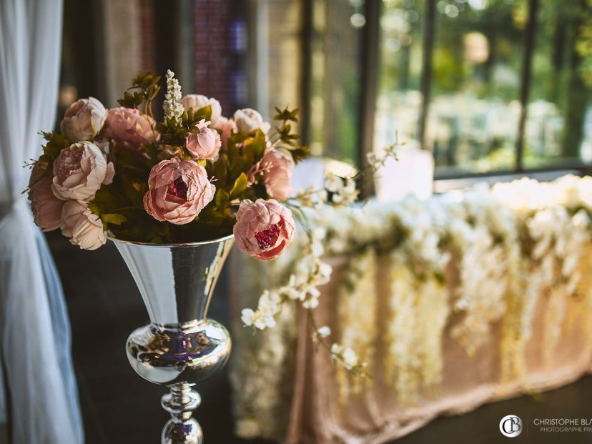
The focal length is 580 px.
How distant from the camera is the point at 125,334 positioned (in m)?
3.33

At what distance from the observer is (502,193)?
2.68 m

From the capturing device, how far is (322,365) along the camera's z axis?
226 centimetres

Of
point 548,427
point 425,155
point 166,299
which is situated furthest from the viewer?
point 425,155

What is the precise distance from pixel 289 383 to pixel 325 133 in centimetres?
378

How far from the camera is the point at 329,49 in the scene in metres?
5.58

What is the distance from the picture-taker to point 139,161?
3.60 feet

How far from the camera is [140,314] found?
11.7 feet

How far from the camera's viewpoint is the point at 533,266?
8.49ft

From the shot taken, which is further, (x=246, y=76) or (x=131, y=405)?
(x=246, y=76)

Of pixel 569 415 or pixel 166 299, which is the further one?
pixel 569 415

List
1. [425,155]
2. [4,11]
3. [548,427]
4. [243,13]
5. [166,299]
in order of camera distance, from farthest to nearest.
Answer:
[243,13] → [425,155] → [548,427] → [4,11] → [166,299]

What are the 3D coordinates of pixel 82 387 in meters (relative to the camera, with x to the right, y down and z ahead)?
(-1.01, 0.78, 2.77)

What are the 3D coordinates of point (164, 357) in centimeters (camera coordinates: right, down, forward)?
(-26, 27, 115)

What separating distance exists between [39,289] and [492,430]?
188 cm

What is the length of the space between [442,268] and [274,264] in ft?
2.35

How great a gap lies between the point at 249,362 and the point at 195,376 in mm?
1182

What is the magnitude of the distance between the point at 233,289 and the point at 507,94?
4000mm

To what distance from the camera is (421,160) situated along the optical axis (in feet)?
11.1

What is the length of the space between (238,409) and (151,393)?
21.7 inches

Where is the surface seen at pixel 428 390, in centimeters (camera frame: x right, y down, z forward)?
(57, 73, 250)

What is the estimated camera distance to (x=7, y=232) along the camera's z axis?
68.3 inches

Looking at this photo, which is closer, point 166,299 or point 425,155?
point 166,299
